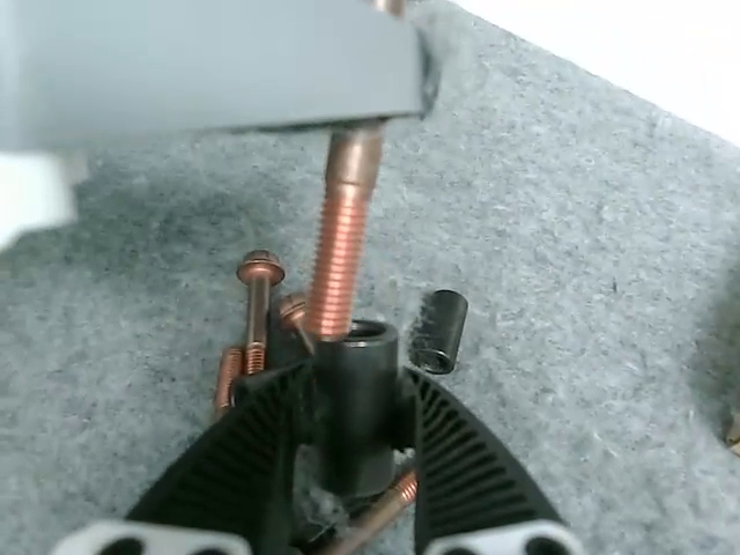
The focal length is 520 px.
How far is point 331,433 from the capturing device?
11.3 centimetres

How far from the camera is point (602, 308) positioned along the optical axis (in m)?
0.255

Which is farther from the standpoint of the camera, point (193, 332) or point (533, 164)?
point (533, 164)

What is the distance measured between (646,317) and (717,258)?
0.259ft

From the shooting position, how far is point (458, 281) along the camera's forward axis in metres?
0.250

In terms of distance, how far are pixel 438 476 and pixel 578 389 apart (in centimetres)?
15.0

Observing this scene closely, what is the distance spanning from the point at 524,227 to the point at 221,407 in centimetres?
18.4

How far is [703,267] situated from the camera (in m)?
0.290

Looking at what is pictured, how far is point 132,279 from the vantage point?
0.723 ft

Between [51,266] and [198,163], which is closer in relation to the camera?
[51,266]

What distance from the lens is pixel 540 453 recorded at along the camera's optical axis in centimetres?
19.9

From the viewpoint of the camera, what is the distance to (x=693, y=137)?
382 millimetres

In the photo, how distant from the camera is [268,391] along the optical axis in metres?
0.110

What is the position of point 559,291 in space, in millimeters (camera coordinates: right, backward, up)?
(86, -257, -7)

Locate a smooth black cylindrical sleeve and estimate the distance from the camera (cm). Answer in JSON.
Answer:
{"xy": [360, 398], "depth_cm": 11.0}

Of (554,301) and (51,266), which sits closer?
(51,266)

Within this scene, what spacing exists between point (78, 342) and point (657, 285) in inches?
10.63

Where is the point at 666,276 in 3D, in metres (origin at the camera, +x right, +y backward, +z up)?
(0.151, -0.279, 0.001)
